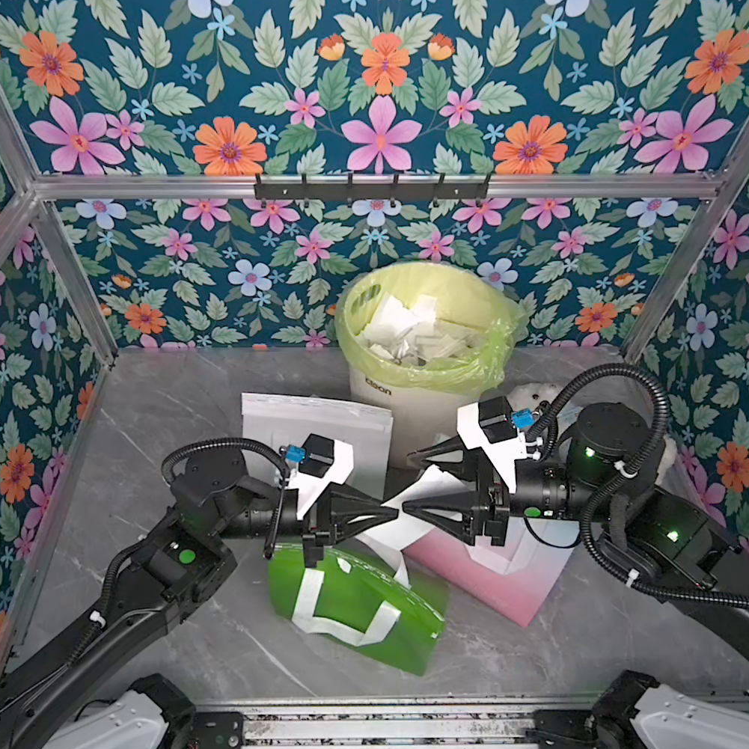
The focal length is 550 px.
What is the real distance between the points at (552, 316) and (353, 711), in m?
0.875
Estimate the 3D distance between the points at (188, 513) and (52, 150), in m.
0.725
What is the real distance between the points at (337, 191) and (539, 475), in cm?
62.6
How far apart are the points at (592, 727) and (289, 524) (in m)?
0.534
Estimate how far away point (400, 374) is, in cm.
80.0
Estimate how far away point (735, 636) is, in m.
0.450
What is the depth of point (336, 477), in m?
0.527
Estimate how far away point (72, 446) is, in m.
1.129
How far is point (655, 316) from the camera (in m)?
1.169
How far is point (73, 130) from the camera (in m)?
0.885
